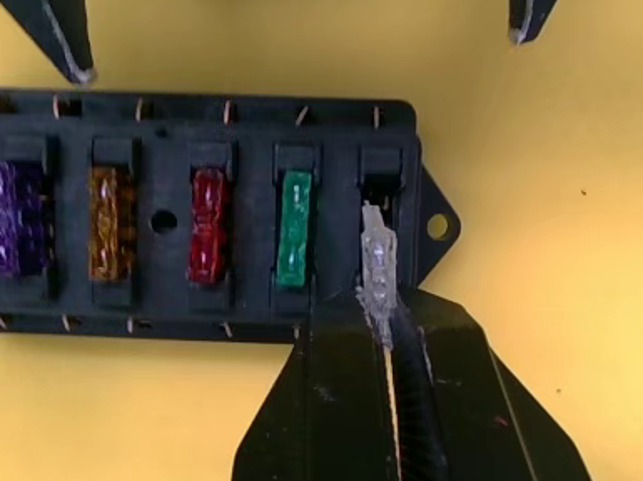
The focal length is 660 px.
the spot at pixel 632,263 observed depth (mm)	149
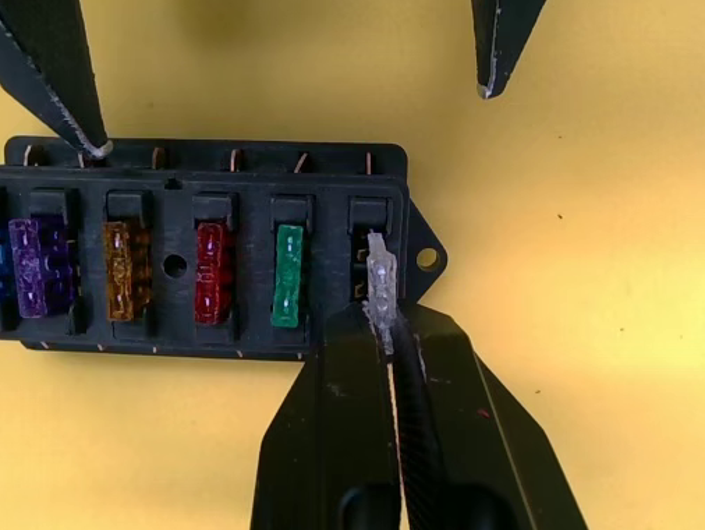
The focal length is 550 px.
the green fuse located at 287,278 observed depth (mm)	112
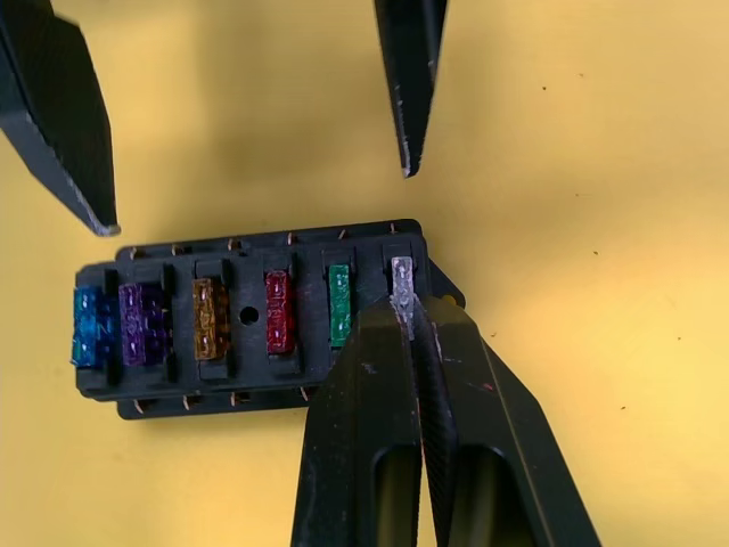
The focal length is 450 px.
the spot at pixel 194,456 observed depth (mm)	133
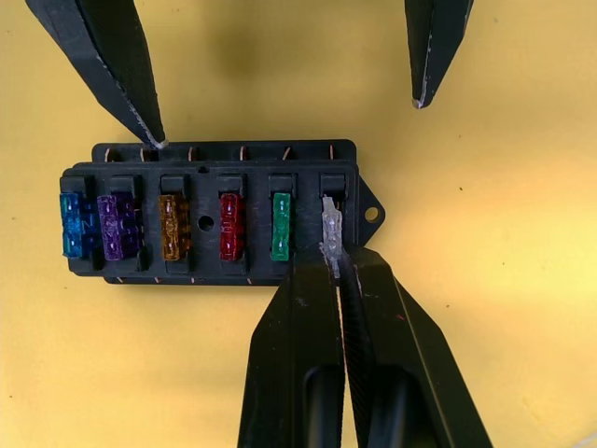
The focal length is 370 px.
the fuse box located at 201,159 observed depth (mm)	131
